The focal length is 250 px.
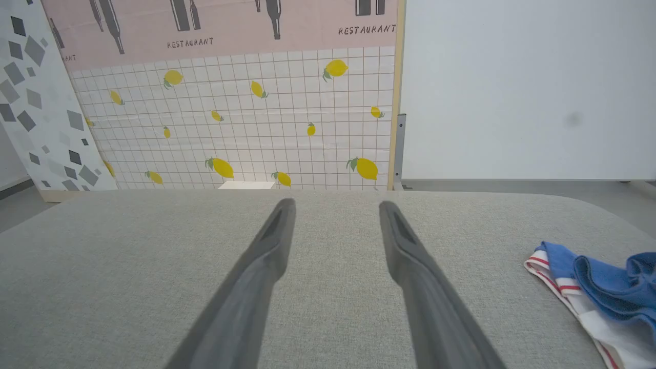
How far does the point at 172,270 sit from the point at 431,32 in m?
0.945

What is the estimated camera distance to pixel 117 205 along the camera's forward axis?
434 mm

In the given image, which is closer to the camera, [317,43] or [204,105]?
[317,43]

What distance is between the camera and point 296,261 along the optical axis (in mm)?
287

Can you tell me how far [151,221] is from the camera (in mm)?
380

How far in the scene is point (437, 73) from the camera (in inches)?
33.72

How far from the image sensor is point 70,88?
90.0 cm

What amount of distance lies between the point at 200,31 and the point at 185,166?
19.21 inches

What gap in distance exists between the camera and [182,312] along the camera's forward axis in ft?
0.756

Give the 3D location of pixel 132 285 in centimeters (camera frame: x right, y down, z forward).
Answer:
(-20.5, 10.8, 26.2)

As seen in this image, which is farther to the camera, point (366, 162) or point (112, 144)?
point (112, 144)

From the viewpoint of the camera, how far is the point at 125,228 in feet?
1.190

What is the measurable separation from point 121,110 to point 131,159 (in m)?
0.198

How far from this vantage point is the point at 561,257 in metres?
0.248

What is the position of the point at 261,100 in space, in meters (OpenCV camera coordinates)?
(-0.208, -0.274, 0.820)

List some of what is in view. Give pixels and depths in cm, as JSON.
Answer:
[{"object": "blue garment", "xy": [605, 286], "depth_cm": 20.1}]

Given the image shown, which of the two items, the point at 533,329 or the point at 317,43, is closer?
the point at 533,329

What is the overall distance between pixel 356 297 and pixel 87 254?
1.121 ft
